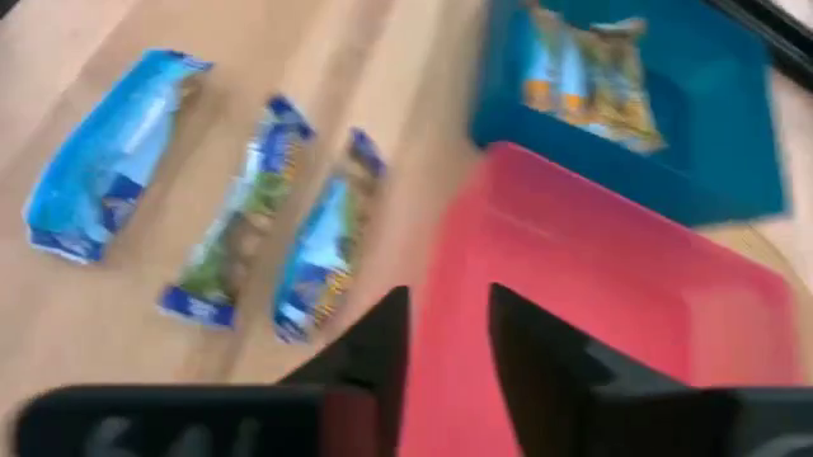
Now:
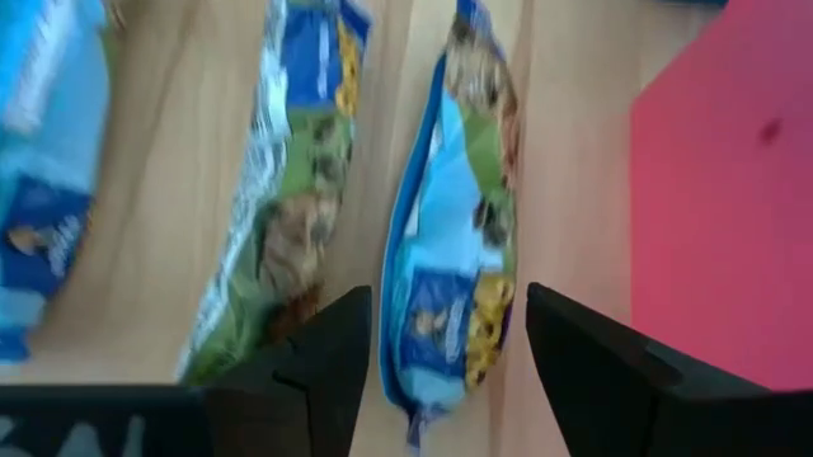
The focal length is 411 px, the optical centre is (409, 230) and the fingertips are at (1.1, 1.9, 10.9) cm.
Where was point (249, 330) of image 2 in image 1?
[213, 267]
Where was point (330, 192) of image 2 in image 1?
[268, 214]
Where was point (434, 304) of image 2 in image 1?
[305, 279]
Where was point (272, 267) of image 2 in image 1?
[231, 241]
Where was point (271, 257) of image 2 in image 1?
[232, 236]
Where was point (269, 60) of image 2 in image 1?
[253, 146]
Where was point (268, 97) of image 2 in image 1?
[247, 163]
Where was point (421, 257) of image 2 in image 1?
[304, 256]
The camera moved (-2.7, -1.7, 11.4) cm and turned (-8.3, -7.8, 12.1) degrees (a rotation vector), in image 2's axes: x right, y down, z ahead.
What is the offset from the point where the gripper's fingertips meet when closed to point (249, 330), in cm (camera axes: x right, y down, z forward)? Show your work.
Same point in image 1: (213, 267)
Lens distortion: small
Without the rotation = (213, 267) rotated by (8.3, 7.8, -12.1) degrees = (284, 240)
Disparity in y = 240 − 330 = -90 px
Pixels from centre = 240 − 230 = 10 px
Depth = (focal length × move down − pixels from centre × move ahead) / disparity = (411 × (-1.7) − 10 × 11.4) / (-90) = (-698.7 − 114) / (-90) = -812.7 / (-90) = 9.0 cm
Right of the camera = (x − centre x) × depth / focal length = (249 − 409) × 9.0 / 411 = -3.5 cm
Down from the camera = (y − centre y) × depth / focal length = (330 − 230) × 9.0 / 411 = 2.2 cm
From the fingertips = (right, down, depth) − fingertips = (-3.5, 2.2, 9.0) − (1.1, 1.9, 10.9) = (-4.6, 0.3, -1.9) cm
Would closing now pinch that exact spot? maybe
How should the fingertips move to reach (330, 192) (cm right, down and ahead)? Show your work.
Same point in image 1: (268, 214)
Lens distortion: small, but the shift is too small to rely on once the turn is undone
Estimated depth ≈ 10.6 cm
Right of the camera = (x − centre x) × depth / focal length = (330 − 409) × 10.6 / 411 = -2.0 cm
Down from the camera = (y − centre y) × depth / focal length = (192 − 230) × 10.6 / 411 = -1.0 cm
From the fingertips = (right, down, depth) − fingertips = (-2.0, -1.0, 10.6) − (1.1, 1.9, 10.9) = (-3.1, -2.9, -0.3) cm
Would closing now pinch that exact spot? no
